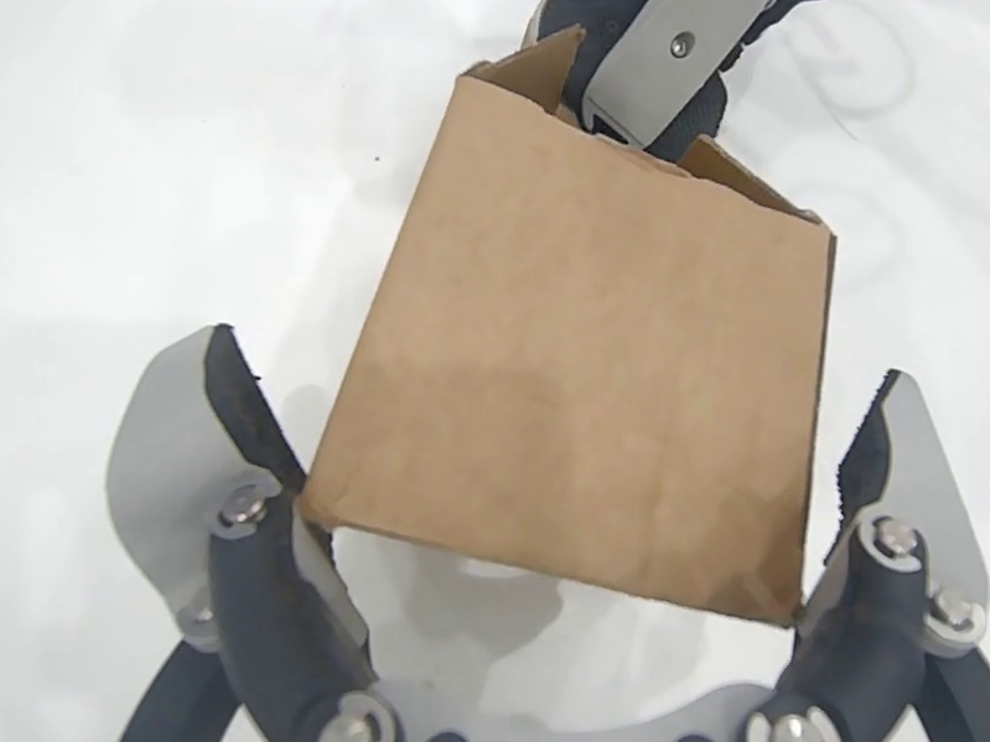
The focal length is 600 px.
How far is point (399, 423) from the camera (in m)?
0.088
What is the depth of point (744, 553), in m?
0.098
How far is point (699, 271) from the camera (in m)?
0.112
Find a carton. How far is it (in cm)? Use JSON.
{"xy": [586, 374], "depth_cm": 9.9}
